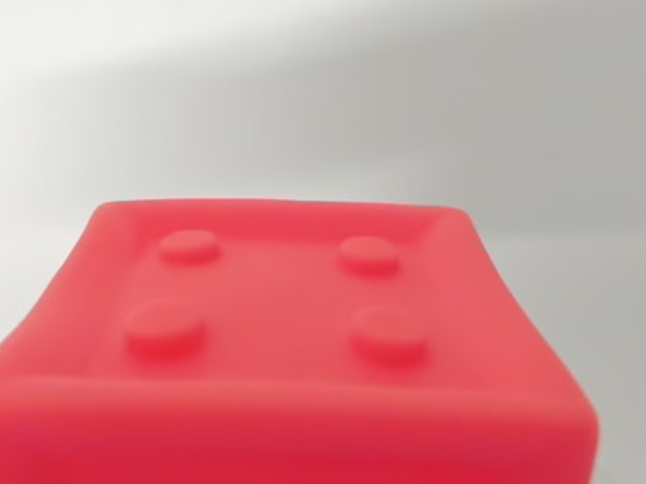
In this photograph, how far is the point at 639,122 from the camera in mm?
202

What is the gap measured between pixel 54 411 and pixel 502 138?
0.159m

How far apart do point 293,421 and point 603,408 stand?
0.187m

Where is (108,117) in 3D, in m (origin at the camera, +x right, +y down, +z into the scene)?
(-0.056, -0.033, 0.196)

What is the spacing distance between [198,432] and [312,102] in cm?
14.0

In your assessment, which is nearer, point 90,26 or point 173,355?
point 173,355

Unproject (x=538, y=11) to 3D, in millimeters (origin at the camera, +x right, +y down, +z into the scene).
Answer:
(54, -58, 192)

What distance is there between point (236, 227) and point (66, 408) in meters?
0.038

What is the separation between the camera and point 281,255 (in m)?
0.094

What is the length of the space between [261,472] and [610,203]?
0.167 m

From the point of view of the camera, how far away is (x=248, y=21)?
18.9 centimetres

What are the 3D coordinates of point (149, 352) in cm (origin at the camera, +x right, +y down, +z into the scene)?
(-1.7, 1.1, 7.2)

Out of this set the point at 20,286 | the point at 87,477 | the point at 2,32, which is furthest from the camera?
the point at 20,286

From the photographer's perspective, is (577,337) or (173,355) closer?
(173,355)

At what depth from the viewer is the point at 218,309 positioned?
8.1 cm

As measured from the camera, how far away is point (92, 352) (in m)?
0.072

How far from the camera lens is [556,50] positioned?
0.641ft

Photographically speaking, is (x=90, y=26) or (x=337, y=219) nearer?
(x=337, y=219)

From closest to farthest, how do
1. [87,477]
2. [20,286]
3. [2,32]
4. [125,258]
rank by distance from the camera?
[87,477] < [125,258] < [2,32] < [20,286]

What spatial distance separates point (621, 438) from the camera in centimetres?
23.4

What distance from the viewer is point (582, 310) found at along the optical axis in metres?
0.220

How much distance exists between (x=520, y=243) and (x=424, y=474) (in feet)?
0.494

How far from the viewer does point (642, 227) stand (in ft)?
0.696
